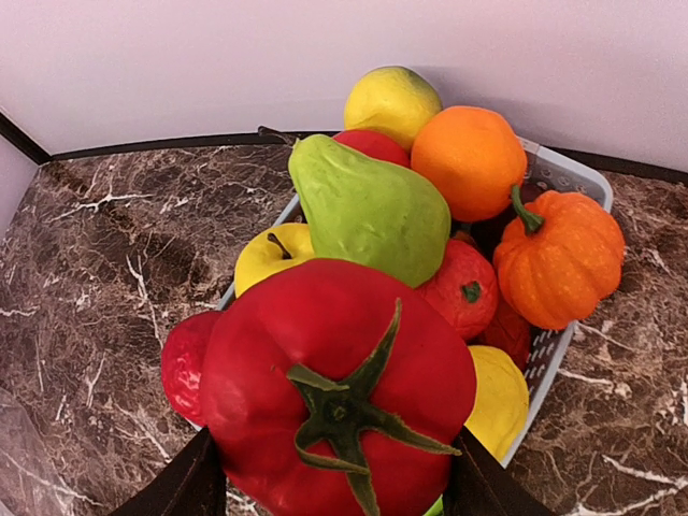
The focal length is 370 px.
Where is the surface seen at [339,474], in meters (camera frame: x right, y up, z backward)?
(0.001, -0.048, -0.073)

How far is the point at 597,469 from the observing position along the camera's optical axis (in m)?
0.203

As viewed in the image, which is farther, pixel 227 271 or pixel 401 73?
pixel 227 271

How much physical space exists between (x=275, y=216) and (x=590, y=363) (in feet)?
1.066

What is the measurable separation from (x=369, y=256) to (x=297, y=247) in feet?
0.254

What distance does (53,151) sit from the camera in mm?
634

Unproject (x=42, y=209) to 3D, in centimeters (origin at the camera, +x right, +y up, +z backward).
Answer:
(-54.4, 9.3, -53.4)

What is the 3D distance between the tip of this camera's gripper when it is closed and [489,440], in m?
0.085

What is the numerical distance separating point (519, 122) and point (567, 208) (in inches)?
8.24

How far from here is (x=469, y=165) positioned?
19.2 cm

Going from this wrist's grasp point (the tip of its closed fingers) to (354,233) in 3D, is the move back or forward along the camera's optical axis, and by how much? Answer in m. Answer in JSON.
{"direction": "forward", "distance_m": 0.065}

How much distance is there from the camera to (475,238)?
24.4 centimetres

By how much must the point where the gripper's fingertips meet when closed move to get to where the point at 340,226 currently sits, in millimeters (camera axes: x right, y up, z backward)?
(2, 66, -67)

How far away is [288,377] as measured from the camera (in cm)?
7.6

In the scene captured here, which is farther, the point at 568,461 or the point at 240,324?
the point at 568,461

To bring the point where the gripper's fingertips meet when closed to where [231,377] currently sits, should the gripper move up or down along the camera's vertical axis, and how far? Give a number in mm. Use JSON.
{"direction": "up", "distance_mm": 25}

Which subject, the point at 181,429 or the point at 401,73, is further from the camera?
the point at 181,429

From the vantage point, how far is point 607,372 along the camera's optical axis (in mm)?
232

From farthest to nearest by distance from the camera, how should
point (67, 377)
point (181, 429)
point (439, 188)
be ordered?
point (67, 377)
point (181, 429)
point (439, 188)

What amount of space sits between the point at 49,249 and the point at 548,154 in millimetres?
666

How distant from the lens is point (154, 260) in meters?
0.395

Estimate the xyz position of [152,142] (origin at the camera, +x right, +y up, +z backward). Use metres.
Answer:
(-0.295, 0.189, -0.528)

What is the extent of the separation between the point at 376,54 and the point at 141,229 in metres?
0.343

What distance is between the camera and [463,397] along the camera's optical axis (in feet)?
0.280

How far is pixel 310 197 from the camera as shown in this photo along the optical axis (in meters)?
0.168

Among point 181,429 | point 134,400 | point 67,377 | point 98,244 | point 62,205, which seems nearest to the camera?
point 181,429

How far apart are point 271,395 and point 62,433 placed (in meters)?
0.449
